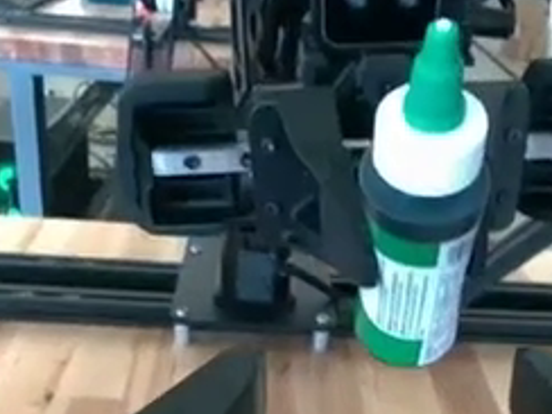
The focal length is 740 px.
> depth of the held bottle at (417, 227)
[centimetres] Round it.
Its depth is about 18 centimetres.
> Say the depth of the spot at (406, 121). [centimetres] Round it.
Roughly 17 centimetres from the viewpoint.
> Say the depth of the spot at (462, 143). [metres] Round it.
0.17 metres or so.
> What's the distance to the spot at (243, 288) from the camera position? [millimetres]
Its depth is about 579 millimetres.
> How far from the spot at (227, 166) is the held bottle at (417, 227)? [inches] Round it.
About 4 inches, straight-line.
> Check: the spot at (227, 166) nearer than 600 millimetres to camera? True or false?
true
